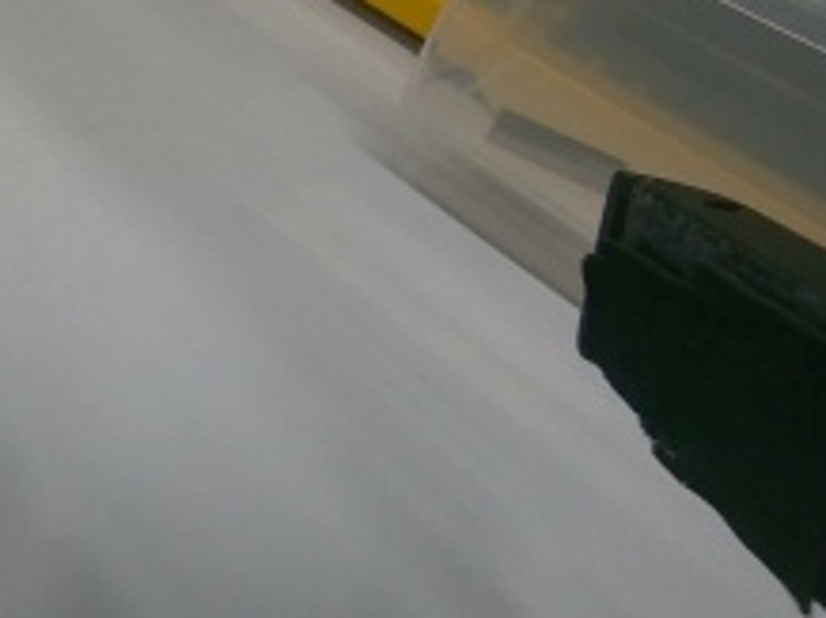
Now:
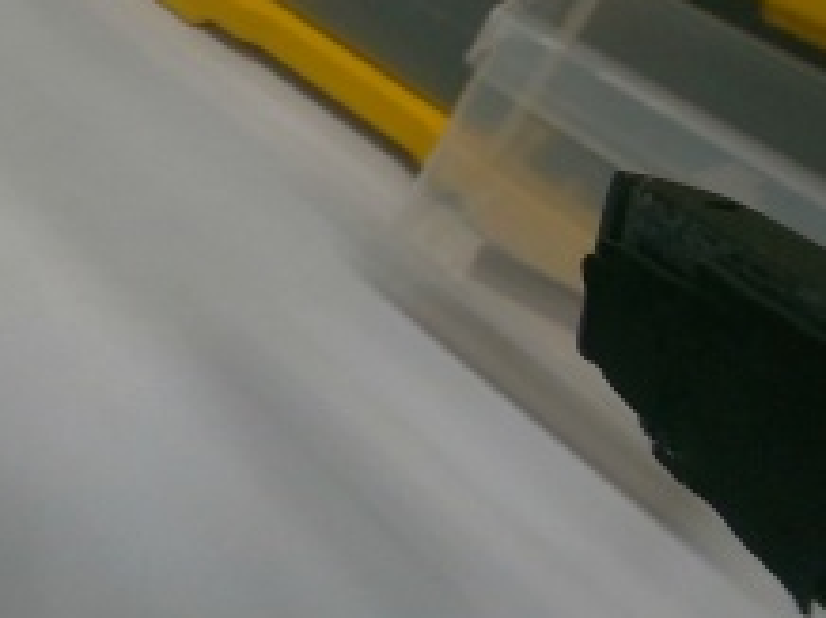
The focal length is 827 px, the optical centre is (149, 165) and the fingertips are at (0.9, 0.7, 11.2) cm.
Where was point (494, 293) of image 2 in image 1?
[513, 156]
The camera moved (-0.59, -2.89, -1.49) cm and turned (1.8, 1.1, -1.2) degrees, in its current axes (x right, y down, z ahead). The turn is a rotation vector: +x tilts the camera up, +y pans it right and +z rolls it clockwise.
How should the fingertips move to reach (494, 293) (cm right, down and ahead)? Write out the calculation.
Same point in image 1: (513, 156)
Lens distortion: small
With the camera's turn undone = (513, 156) rotated by (-1.8, -1.1, 1.2) degrees = (494, 189)
Parallax in y = 189 - 293 = -104 px
Pixels from centre = 189 - 165 = 24 px
Depth = (focal length * move down - pixels from centre * move ahead) / parallax = (827 * (-2.89) - 24 * (-1.49)) / (-104) = (-2390.03 - (-35.76)) / (-104) = -2354.27 / (-104) = 22.6 cm
Right of the camera = (x - centre x) * depth / focal length = (494 - 149) * 22.6 / 827 = 9.4 cm
Down from the camera = (y - centre y) * depth / focal length = (293 - 165) * 22.6 / 827 = 3.5 cm
From the fingertips = (right, down, depth) - fingertips = (9.4, 3.5, 22.6) - (0.9, 0.7, 11.2) = (8.5, 2.8, 11.4) cm
Between the fingers? no
